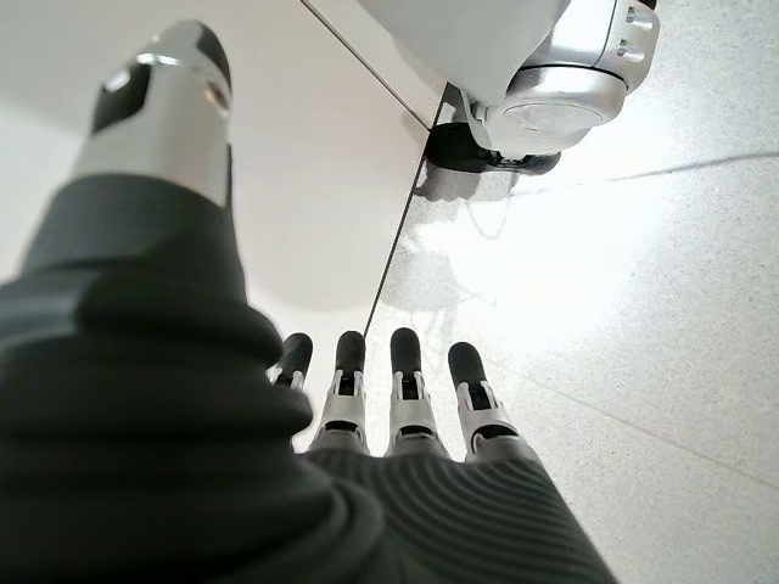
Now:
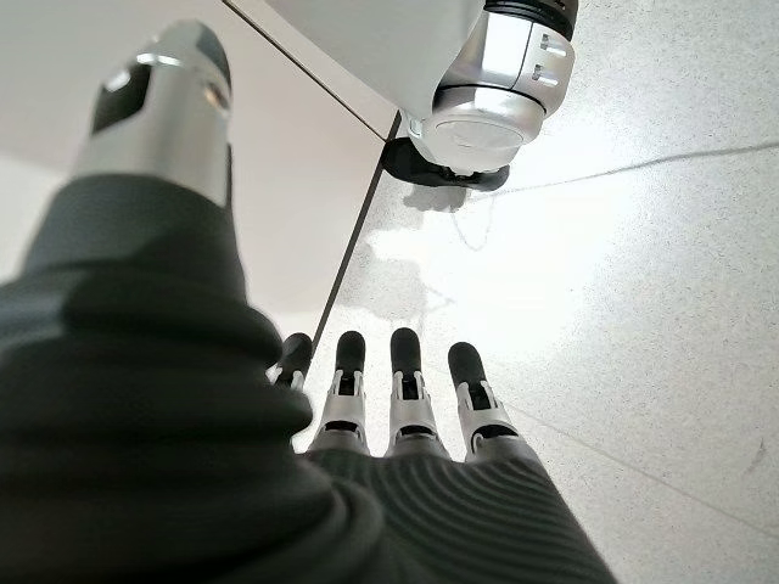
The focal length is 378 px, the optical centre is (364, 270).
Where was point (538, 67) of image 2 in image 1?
[623, 42]
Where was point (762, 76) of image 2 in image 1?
out of view
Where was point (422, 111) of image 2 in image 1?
[494, 95]
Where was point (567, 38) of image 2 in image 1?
[653, 10]
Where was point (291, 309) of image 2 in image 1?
[343, 306]
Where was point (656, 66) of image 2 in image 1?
[717, 32]
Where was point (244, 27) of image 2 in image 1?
[311, 24]
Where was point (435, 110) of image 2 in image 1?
[508, 93]
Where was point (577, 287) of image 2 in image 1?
[639, 271]
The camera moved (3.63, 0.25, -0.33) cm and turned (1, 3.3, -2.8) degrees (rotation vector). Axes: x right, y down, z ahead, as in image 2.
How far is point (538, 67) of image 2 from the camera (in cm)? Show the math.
Same point in image 1: (623, 42)
Lens distortion: too large to triangulate
Depth ≈ 24.9 cm
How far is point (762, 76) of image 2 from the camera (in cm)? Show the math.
Same point in image 1: out of view, so can't triangulate
Depth ≈ 47.3 cm
